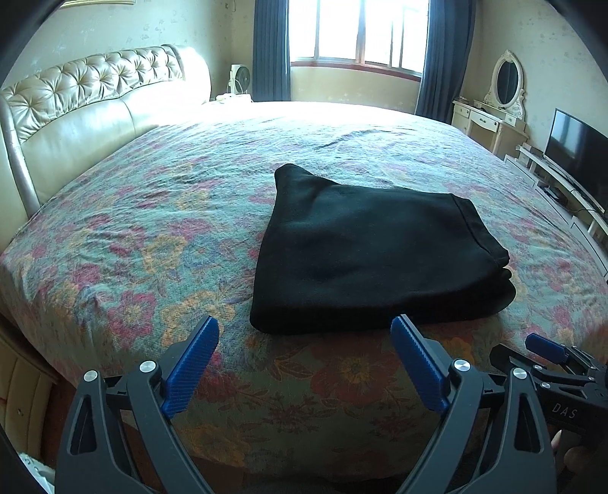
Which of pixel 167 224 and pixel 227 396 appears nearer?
pixel 227 396

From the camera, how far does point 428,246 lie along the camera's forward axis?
0.678 ft

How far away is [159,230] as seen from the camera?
0.284 meters

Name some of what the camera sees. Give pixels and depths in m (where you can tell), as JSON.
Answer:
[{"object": "pants", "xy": [364, 250], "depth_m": 0.205}, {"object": "window", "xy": [357, 30]}, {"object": "bed", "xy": [113, 243], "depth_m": 0.265}, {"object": "tufted headboard", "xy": [95, 95]}, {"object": "TV", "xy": [581, 151]}, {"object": "oval mirror", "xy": [507, 81]}]

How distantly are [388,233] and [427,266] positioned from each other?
0.172 ft

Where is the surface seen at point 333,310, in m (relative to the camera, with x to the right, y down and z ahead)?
(0.021, 0.040, 0.163)

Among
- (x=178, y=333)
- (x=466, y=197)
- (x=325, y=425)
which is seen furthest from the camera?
(x=466, y=197)

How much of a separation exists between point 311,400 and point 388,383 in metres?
0.062

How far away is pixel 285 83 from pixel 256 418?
10.378 ft

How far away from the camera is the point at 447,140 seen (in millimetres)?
795

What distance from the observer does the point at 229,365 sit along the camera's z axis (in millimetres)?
162

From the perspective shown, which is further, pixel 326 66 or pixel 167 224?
pixel 326 66

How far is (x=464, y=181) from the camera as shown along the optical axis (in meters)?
0.455

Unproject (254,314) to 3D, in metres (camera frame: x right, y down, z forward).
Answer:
(-0.037, 0.044, 0.168)

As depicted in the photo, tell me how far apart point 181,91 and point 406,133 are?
1453 millimetres

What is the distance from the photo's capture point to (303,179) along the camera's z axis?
0.940 feet

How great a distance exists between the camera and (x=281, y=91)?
240.8cm

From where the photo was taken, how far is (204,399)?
14.1 cm
